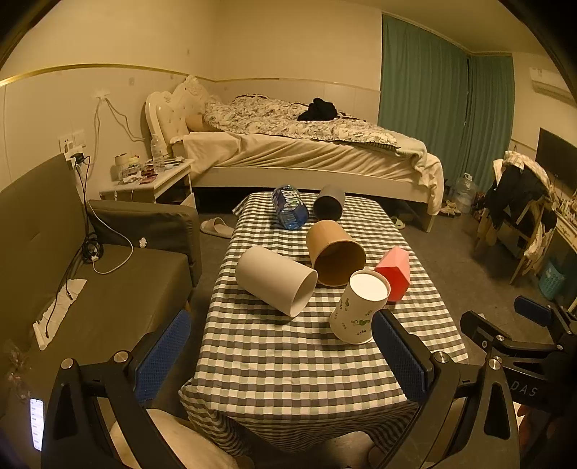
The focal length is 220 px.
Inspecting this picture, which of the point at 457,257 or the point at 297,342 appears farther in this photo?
the point at 457,257

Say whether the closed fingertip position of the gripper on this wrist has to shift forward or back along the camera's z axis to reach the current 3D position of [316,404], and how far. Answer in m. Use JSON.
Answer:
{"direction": "forward", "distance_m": 0.069}

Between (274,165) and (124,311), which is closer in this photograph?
(124,311)

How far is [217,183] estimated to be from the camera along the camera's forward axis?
1.402 metres

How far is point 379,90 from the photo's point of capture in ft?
6.946

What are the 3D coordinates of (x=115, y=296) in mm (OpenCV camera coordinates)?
(-518, 152, 542)

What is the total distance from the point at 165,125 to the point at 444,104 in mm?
3524

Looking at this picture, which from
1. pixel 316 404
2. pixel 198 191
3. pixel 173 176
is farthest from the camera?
pixel 198 191

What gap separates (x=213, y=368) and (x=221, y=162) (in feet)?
4.429

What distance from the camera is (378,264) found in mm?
320

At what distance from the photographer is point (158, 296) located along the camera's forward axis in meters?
0.579

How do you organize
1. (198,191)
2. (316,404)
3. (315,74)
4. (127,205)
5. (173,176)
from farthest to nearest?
(315,74)
(198,191)
(173,176)
(127,205)
(316,404)

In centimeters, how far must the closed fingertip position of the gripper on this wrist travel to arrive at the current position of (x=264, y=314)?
18.6

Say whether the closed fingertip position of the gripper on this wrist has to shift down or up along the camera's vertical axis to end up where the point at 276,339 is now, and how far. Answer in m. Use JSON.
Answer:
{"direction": "down", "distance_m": 0.085}

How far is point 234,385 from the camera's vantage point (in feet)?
0.708

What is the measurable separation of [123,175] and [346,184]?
1327 mm

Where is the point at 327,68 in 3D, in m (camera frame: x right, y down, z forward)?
(0.585, -2.209, 2.029)

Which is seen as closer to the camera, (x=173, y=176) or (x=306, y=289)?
(x=306, y=289)

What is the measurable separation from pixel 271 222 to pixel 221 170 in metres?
1.017

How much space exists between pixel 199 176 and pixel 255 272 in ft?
4.264

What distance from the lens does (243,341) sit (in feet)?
0.874

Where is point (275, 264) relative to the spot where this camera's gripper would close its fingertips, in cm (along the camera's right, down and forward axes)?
(-0.6, -1.2, 16.3)

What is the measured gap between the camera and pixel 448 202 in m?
1.907

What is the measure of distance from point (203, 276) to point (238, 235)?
2.279 feet

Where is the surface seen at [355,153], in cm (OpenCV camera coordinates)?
(47.8, -59.9, 127.4)

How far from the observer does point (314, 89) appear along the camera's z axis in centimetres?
222.5

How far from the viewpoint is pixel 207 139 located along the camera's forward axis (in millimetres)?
1294
